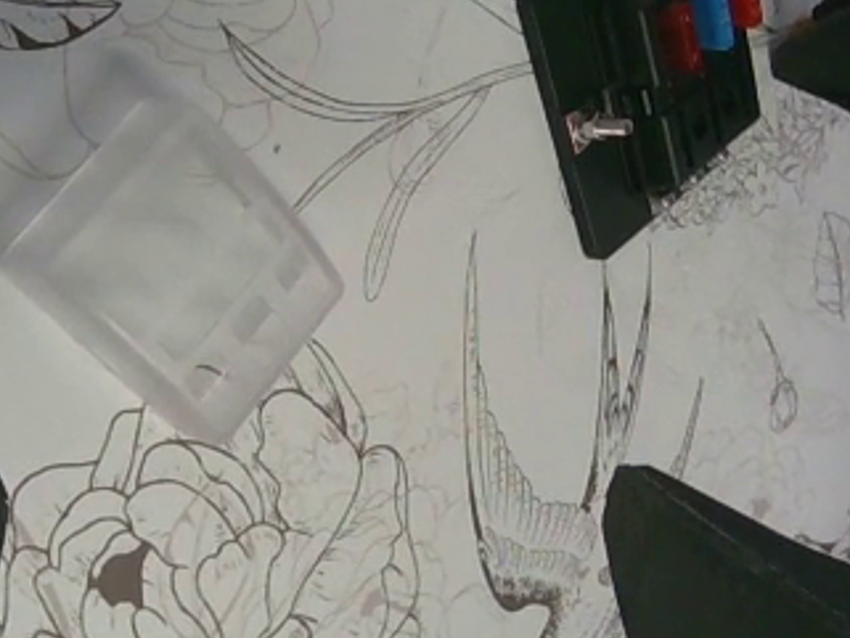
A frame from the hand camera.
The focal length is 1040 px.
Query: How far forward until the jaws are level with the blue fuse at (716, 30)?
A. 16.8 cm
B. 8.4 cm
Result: A
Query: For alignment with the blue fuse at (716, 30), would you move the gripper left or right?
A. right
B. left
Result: A
